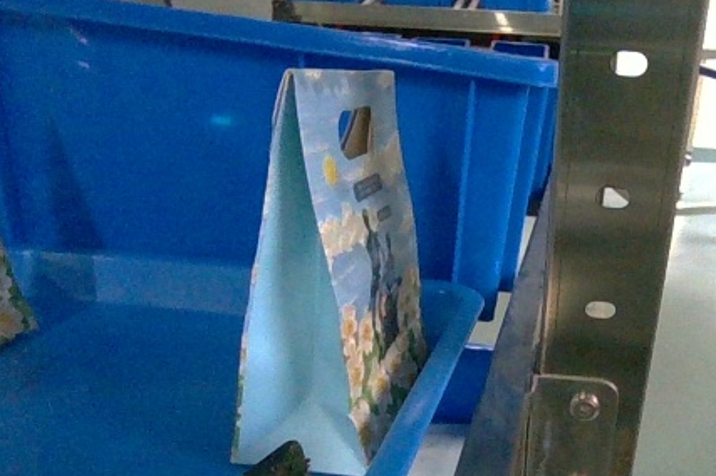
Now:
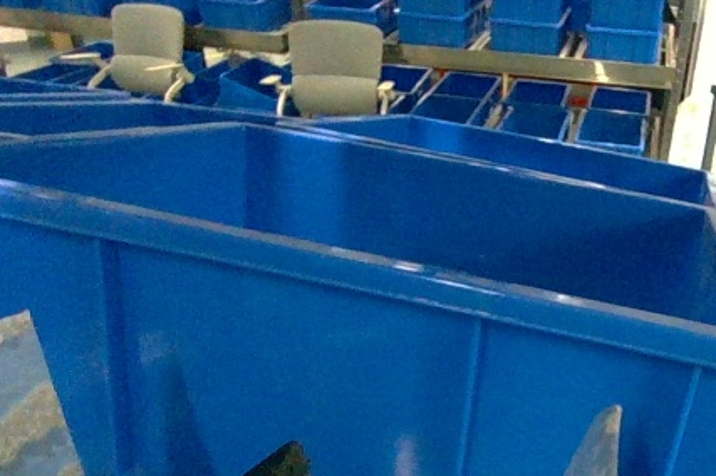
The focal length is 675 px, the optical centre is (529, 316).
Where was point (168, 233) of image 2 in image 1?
[32, 2]
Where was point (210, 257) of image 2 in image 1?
[72, 20]
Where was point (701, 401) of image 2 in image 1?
[482, 115]
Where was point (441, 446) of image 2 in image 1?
hidden
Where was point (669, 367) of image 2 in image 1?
[454, 87]
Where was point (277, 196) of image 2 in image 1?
hidden
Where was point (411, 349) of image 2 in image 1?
[252, 93]
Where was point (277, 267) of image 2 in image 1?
[131, 25]
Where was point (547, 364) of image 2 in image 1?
hidden
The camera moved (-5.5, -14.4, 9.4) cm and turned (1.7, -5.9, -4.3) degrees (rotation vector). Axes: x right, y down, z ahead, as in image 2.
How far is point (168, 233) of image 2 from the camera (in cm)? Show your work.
In image 1: (32, 2)
Lens distortion: small
Without the rotation = (32, 2) rotated by (-1.7, 5.9, 4.3) degrees = (159, 14)
Shift in y = 14 - 233 = -219 px
Pixels from centre = 14 - 316 = -302 px
Depth = (focal length × move down - pixels from centre × move ahead) / shift = (675 × (-14.4) - (-302) × 9.4) / (-219) = (-9720 - (-2838.8)) / (-219) = -6881.2 / (-219) = 31.4 cm
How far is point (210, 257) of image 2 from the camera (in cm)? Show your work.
In image 1: (72, 20)
Lens distortion: small
Without the rotation = (72, 20) rotated by (-1.7, 5.9, 4.3) degrees = (192, 32)
Shift in y = 32 - 257 = -225 px
Pixels from centre = 32 - 316 = -284 px
Depth = (focal length × move down - pixels from centre × move ahead) / shift = (675 × (-14.4) - (-284) × 9.4) / (-225) = (-9720 - (-2669.6)) / (-225) = -7050.4 / (-225) = 31.3 cm
